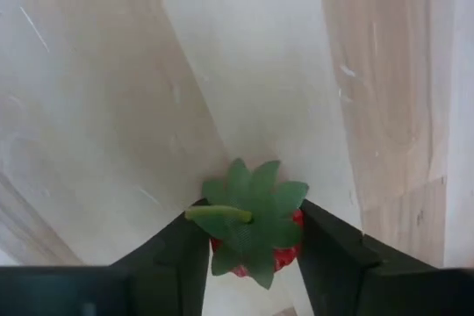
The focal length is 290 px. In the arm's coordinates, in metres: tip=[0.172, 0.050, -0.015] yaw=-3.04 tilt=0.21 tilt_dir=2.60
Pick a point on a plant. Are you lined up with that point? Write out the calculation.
Plant: at (251, 219)
Spot straight below the gripper: (252, 208)
Error right in the image: about -0.004 m
Error up in the image: about 0.006 m, after correcting for the viewing angle (in raw pixels, the point is below the landing spot)
Image right, in the arm's axes = (cos(yaw), sin(yaw)) = (cos(-3.04), sin(-3.04)) = (-0.995, -0.101)
Image up, in the arm's axes = (-sin(yaw), cos(yaw)) = (0.101, -0.995)
Move = error right * image right + error up * image up = -0.004 * (-0.995, -0.101) + 0.006 * (0.101, -0.995) = (0.005, -0.006) m
Target = tip + move = (0.172, 0.050) + (0.005, -0.006) = (0.177, 0.044) m
Length of the move = sqrt(0.005^2 + (-0.006)^2) = 0.008 m
Lined up (within 0.02 m)? 0.008 < 0.02, so yes
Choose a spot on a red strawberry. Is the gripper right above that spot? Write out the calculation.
Red strawberry: at (284, 254)
Spot straight below the gripper: (252, 208)
Error right in the image: about 0.006 m
Error up in the image: about -0.005 m
Image right, in the arm's axes = (cos(yaw), sin(yaw)) = (cos(-3.04), sin(-3.04)) = (-0.995, -0.101)
Image up, in the arm's axes = (-sin(yaw), cos(yaw)) = (0.101, -0.995)
Move = error right * image right + error up * image up = 0.006 * (-0.995, -0.101) + (-0.005) * (0.101, -0.995) = (-0.006, 0.004) m
Target = tip + move = (0.172, 0.050) + (-0.006, 0.004) = (0.166, 0.054) m
Length of the move = sqrt((-0.006)^2 + 0.004^2) = 0.007 m
Lined up (within 0.02 m)? 0.007 < 0.02, so yes
